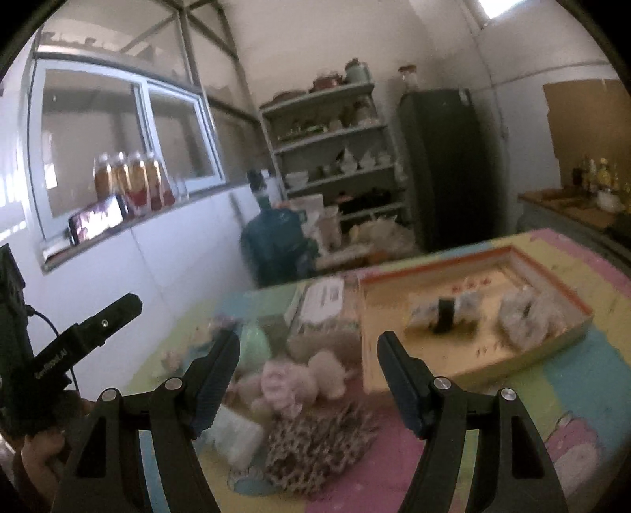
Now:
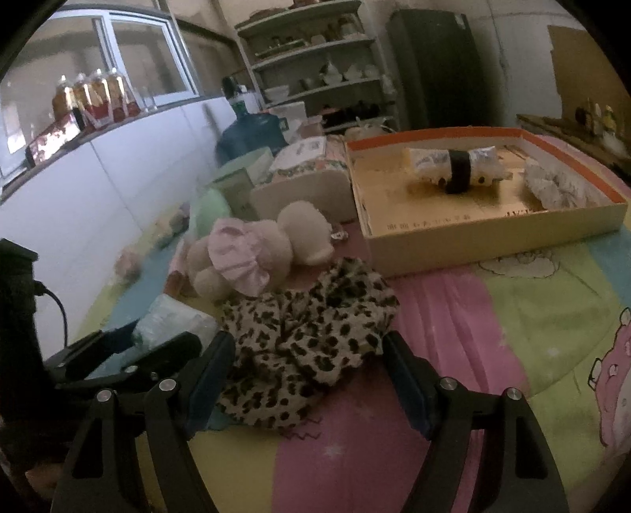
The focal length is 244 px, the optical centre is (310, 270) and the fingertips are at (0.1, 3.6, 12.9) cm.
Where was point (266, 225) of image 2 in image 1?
[300, 370]
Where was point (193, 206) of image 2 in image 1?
[241, 340]
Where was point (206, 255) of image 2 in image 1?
[260, 389]
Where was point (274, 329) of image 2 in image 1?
[307, 441]
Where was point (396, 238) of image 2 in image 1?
[384, 392]
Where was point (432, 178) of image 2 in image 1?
[423, 326]
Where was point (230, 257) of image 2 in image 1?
[278, 393]
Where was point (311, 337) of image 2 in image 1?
[330, 448]
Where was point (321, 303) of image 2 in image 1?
[336, 429]
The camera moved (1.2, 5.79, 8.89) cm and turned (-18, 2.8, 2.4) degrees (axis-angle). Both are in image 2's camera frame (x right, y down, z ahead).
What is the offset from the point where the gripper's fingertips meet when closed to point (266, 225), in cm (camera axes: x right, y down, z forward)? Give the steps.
Match in image 1: (300, 370)
Lens distortion: too large to triangulate
Depth by eye ≈ 16.6 cm
Right of the camera = (x − centre x) × depth ÷ focal length = (266 − 310) × 16.6 ÷ 244 = -3.0 cm
Down from the camera = (y − centre y) × depth ÷ focal length = (225 − 270) × 16.6 ÷ 244 = -3.1 cm
Offset = (right, down, depth) − fingertips = (-3.0, -3.1, 16.6) − (0.1, 3.6, 12.9) = (-3.1, -6.7, 3.7) cm
If I closed now, would that point be between the fingertips? no
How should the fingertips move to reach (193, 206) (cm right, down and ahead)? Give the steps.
Match in image 1: (241, 340)
Lens distortion: too large to triangulate
Depth by eye ≈ 20.7 cm
Right of the camera ≈ -11.2 cm
Down from the camera ≈ -6.0 cm
Offset = (right, down, depth) − fingertips = (-11.2, -6.0, 20.7) − (0.1, 3.6, 12.9) = (-11.3, -9.6, 7.8) cm
If I closed now, would that point be between the fingertips? no
